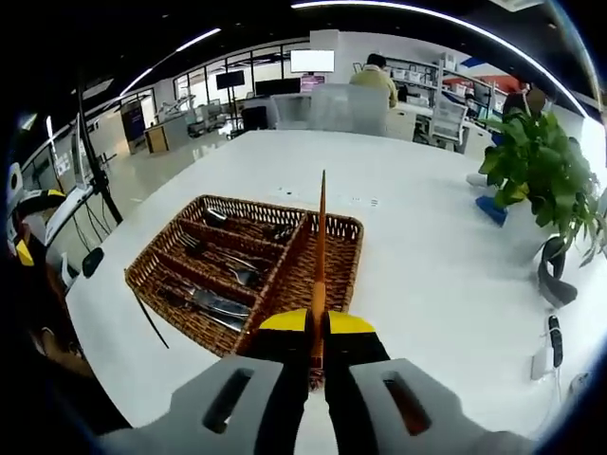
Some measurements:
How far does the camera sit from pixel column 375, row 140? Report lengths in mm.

807 mm.

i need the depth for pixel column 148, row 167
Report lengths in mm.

3087 mm.

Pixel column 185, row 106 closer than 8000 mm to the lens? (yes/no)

Yes.

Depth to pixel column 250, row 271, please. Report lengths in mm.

288 mm.

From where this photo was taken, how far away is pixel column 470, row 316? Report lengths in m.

0.217 m.

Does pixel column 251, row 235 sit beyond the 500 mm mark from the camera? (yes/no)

No.

